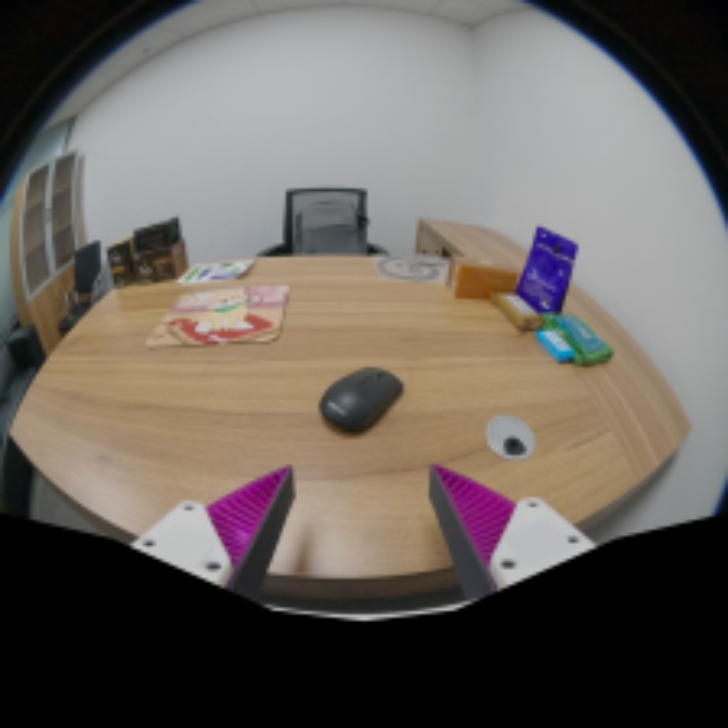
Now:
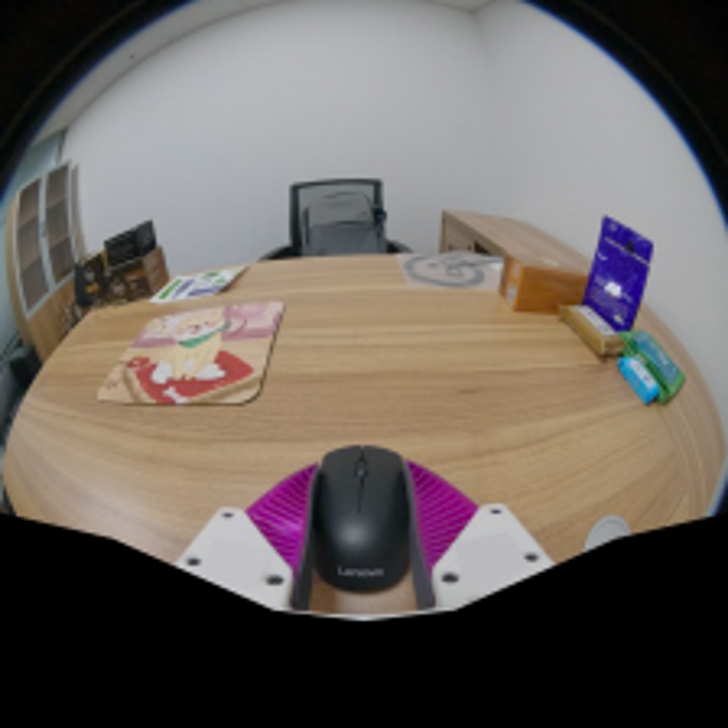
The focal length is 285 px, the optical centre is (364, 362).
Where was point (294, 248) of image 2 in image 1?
[287, 247]
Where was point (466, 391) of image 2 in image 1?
[408, 339]
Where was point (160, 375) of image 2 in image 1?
[203, 328]
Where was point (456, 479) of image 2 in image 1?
[396, 379]
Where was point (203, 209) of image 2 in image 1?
[202, 206]
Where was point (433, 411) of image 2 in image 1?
[386, 347]
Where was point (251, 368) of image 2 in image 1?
[272, 323]
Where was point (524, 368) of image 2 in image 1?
[452, 330]
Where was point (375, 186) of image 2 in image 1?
[360, 196]
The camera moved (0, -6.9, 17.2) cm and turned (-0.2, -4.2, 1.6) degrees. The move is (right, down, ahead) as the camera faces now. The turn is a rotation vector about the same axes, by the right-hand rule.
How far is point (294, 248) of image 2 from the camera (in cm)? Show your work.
In image 1: (287, 247)
Lens distortion: too large to triangulate
Depth by eye ~ 117.1 cm
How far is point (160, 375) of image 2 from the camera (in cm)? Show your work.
In image 1: (203, 328)
Lens distortion: too large to triangulate
Depth by eye ~ 28.4 cm
